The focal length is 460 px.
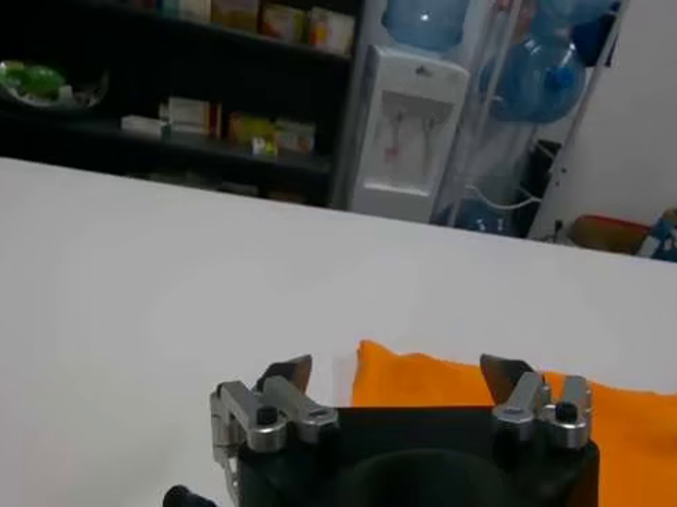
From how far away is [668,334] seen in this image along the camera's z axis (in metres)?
0.419

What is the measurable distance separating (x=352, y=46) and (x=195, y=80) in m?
0.613

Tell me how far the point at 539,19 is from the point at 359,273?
4.504ft

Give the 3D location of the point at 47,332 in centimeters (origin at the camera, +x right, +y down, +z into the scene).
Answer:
(-18.4, 5.0, 30.3)

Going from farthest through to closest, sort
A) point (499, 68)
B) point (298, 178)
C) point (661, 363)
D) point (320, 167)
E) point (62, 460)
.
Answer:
point (298, 178) → point (320, 167) → point (499, 68) → point (661, 363) → point (62, 460)

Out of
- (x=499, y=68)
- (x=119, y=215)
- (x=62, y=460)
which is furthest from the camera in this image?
(x=499, y=68)

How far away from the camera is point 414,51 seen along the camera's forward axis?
4.651 ft

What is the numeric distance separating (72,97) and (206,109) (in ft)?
1.304

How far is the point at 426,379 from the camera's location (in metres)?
0.312

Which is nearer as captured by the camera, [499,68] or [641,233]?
[499,68]

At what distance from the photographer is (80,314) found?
1.051ft

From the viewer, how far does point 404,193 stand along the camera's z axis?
1.555 metres

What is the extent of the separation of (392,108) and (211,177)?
2.569 feet

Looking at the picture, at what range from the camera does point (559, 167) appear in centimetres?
156.0

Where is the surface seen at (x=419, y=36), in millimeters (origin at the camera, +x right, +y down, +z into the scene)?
(255, -673, 1401)

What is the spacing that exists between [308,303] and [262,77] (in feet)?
4.928

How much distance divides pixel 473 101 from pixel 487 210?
425 millimetres

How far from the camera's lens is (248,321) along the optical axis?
0.341 meters

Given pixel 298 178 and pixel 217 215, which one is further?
pixel 298 178

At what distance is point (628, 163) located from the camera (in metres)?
1.907

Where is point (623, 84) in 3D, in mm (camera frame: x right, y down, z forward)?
(1161, -687, 1756)

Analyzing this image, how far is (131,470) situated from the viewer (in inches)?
9.10
